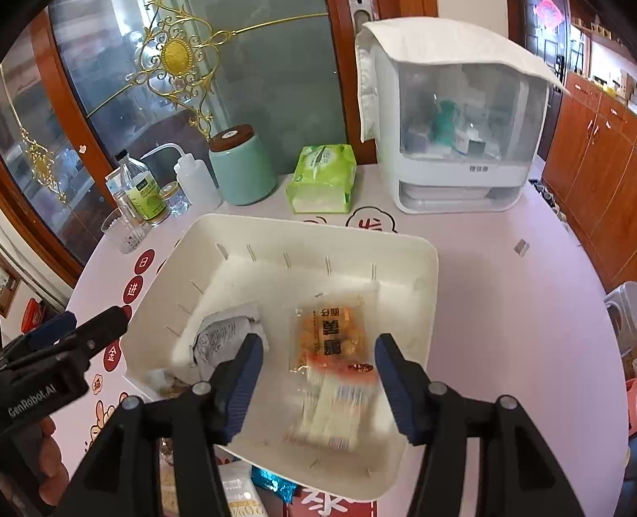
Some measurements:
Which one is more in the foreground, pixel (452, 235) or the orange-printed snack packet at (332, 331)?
The orange-printed snack packet at (332, 331)
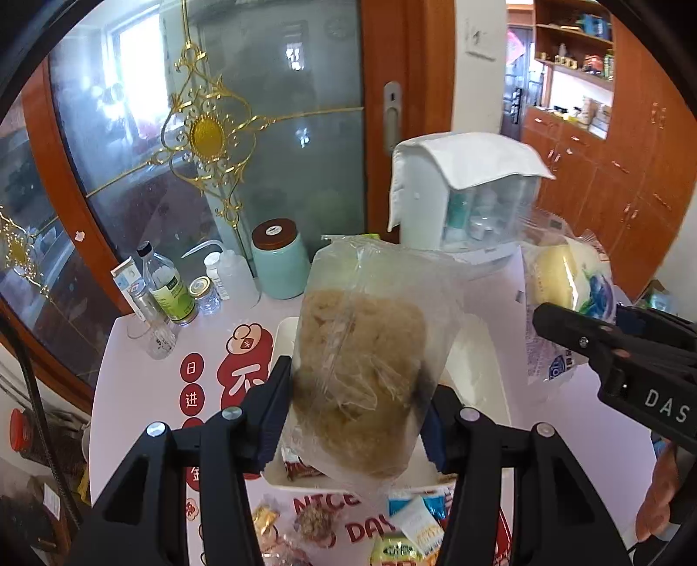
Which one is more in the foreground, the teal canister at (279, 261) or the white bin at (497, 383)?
The white bin
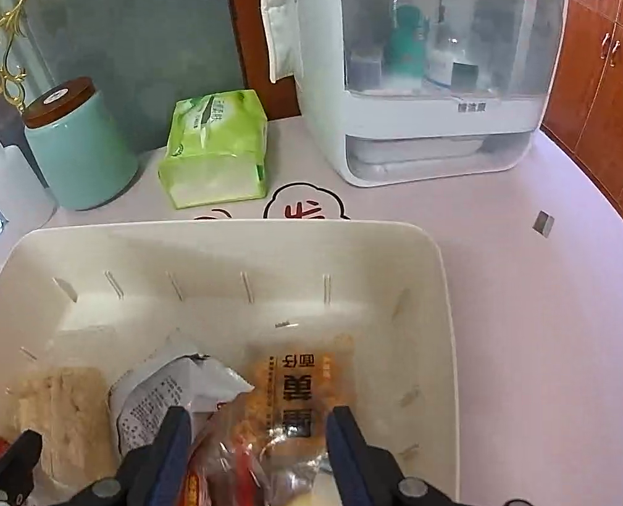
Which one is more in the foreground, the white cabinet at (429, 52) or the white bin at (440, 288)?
The white bin
